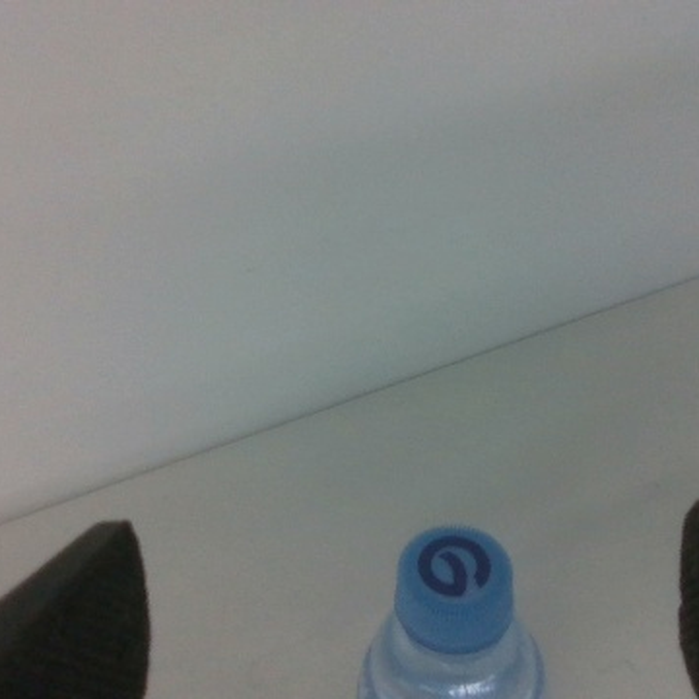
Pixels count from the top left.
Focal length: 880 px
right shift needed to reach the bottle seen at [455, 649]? Yes.
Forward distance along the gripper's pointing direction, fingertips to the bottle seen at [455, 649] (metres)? 0.102 metres.
